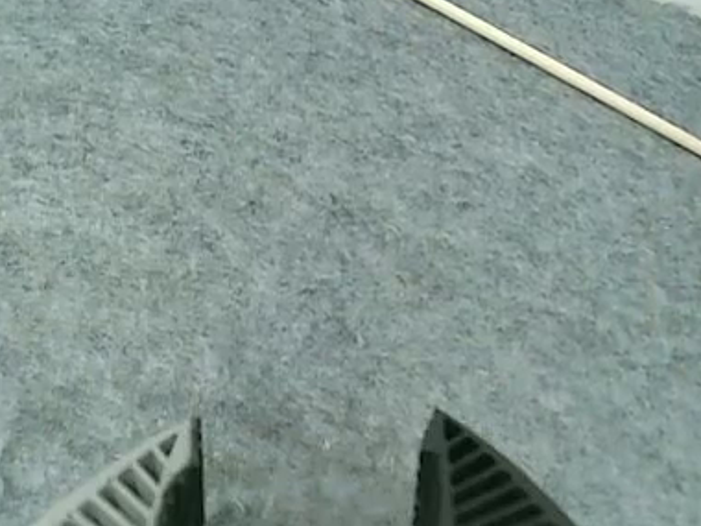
1. What's the range from the camera to the surface at (255, 17) in meters?
about 0.330 m
2. How far does the surface at (539, 395) lie from the point of view of this shot in meters?
about 0.261 m
3. Is the surface at (39, 257) or the surface at (397, 24) the nearer one?
the surface at (39, 257)
4. Determine whether the surface at (653, 421) is located at a distance greater than 0.18 m from the camera. (yes/no)
yes
